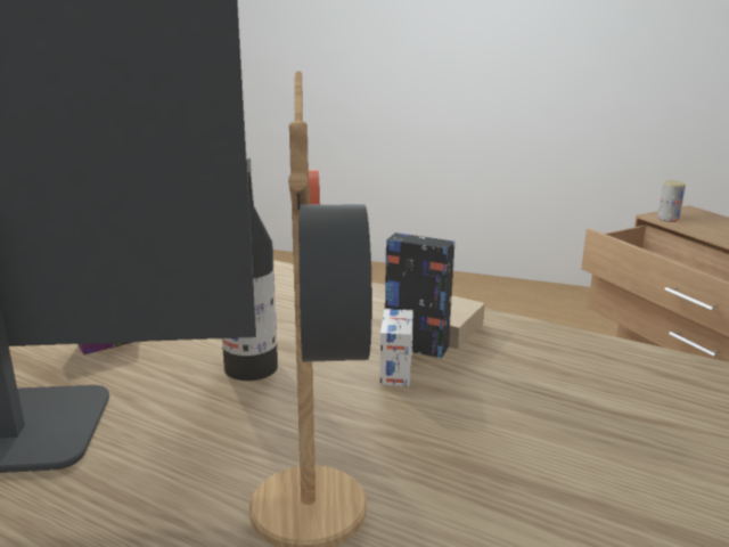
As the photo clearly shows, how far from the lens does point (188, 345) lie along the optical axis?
1058 mm

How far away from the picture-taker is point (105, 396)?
90.8cm

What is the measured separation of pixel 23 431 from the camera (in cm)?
83.5

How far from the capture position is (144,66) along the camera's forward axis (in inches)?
27.94

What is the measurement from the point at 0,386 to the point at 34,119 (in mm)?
306

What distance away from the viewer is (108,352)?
103.6cm

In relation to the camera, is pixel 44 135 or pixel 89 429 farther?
pixel 89 429

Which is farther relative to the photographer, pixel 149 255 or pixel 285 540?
pixel 149 255

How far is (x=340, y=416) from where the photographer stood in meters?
0.89

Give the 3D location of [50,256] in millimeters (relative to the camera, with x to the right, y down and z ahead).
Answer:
(-344, -18, 774)

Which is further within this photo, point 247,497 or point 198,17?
point 247,497

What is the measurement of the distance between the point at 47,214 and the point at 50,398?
27.3 centimetres

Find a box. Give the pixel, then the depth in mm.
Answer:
(395,348), 934 mm

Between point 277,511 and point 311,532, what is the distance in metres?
0.05

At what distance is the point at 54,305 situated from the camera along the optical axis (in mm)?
795

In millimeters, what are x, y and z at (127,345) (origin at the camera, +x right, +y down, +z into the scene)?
(-356, 108, 1056)

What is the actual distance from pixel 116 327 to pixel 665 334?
1713mm

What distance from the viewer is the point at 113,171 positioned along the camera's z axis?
74.6 centimetres
